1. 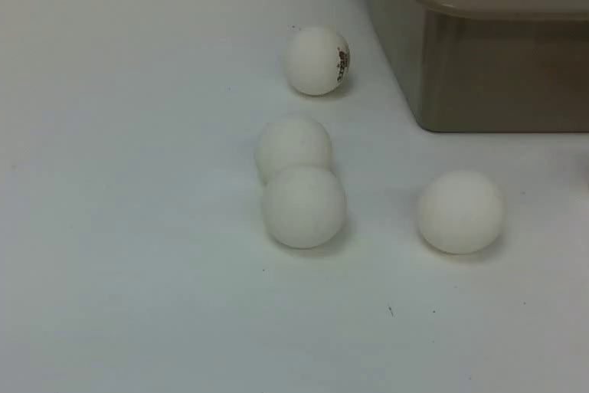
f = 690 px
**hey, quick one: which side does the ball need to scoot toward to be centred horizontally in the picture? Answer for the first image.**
left

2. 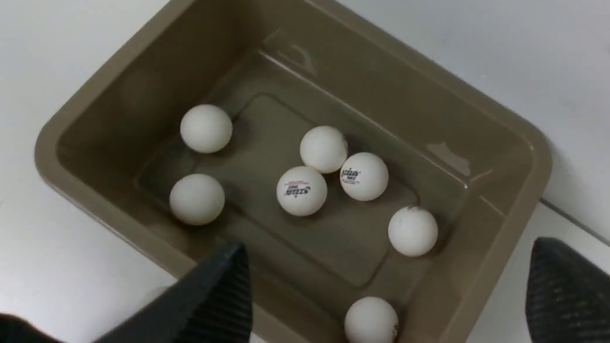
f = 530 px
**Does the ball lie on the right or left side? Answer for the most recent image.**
left

